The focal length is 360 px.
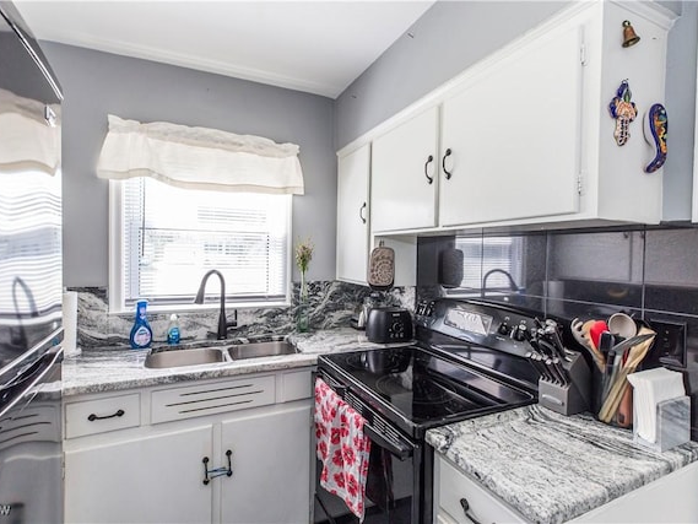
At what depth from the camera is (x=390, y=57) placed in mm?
1935

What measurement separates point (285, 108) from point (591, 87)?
183 centimetres

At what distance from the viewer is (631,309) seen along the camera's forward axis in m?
1.17

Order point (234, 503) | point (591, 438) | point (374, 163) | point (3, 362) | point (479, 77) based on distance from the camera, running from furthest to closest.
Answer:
1. point (374, 163)
2. point (234, 503)
3. point (479, 77)
4. point (591, 438)
5. point (3, 362)

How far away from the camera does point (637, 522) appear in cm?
91

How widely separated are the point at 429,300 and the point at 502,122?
41.3 inches

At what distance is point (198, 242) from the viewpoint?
2158 mm

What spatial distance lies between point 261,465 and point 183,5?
2.16 metres

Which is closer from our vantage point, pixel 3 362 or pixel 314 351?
pixel 3 362

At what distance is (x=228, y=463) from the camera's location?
1648mm

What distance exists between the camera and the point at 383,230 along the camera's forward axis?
1907 mm

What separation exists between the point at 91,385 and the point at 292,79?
198 cm

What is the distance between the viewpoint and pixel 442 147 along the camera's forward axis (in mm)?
1505

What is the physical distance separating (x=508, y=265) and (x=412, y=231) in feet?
1.43

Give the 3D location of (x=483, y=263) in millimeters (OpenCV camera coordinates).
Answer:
(628, 5, 1719)

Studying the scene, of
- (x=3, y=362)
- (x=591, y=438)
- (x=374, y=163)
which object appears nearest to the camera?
(x=3, y=362)

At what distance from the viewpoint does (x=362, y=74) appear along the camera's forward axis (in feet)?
7.24

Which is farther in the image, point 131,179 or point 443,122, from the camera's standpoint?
point 131,179

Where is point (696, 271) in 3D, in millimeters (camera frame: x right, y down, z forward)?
(949, 27, 1031)

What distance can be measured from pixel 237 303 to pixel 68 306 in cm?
87

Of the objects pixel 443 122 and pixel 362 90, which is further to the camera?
pixel 362 90

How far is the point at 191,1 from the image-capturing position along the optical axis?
5.17 feet

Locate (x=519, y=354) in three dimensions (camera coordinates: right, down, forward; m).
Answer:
(0.67, 0.36, 1.46)
